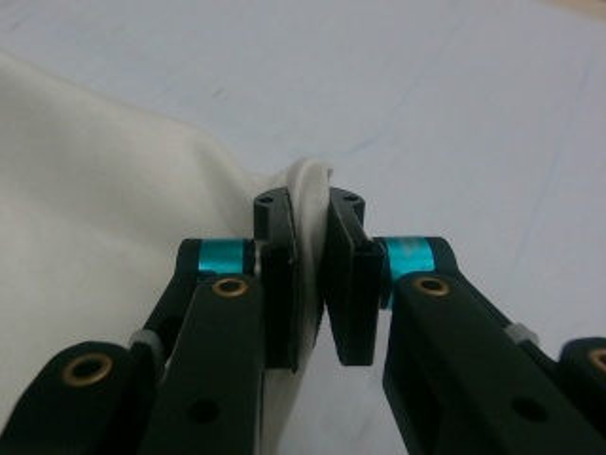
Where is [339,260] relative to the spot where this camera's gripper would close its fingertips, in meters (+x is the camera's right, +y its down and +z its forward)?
(0.010, 0.001, -0.024)

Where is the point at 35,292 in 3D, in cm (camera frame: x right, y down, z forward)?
(-8.9, 2.2, 12.9)

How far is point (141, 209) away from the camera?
0.143 m

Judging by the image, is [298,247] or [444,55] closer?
[298,247]

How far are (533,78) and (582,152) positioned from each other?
0.052 meters

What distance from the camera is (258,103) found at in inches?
7.64

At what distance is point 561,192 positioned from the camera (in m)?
0.184

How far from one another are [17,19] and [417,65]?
220 millimetres

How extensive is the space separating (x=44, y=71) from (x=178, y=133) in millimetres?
74

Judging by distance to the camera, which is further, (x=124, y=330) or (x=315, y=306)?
(x=124, y=330)

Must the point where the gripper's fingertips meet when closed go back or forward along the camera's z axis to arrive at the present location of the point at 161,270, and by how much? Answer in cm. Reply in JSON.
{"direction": "forward", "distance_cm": 2.2}

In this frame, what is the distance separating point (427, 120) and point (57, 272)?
170 millimetres

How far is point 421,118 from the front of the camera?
20.0cm

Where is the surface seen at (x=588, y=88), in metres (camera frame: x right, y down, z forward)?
(0.147, -0.072, 0.227)

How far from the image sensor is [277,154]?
7.00 inches

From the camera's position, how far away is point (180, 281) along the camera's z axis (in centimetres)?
8.1

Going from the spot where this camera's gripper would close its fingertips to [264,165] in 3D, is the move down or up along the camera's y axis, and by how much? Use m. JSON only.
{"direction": "up", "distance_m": 0.032}

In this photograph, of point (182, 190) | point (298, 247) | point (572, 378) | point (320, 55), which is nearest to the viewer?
point (572, 378)

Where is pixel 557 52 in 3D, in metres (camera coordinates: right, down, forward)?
(0.142, -0.098, 0.243)

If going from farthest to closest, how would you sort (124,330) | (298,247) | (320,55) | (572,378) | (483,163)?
(320,55), (483,163), (124,330), (298,247), (572,378)

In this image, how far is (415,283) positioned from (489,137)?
148 mm

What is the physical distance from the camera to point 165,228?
142mm

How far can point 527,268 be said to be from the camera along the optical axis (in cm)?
16.1

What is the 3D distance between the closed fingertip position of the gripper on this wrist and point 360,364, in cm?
3.6

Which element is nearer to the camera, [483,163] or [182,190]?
[182,190]

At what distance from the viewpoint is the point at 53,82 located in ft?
0.573

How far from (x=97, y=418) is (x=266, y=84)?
7.13 inches
